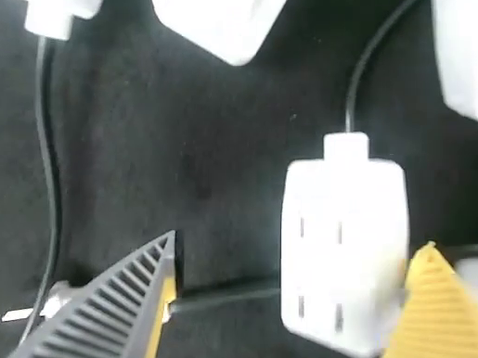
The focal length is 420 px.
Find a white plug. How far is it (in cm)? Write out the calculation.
Location: (344, 211)
Edges: (342, 352), (347, 133)
Apparent size = sqrt((347 - 342)^2 + (352 - 133)^2) = 219 px
True size: about 5.9 cm
Depth = focal length * true size / apparent size = 420 * 5.9 / 219 = 11.3 cm
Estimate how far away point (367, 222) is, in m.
0.111
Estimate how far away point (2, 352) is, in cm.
15.2
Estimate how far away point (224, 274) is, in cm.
14.1
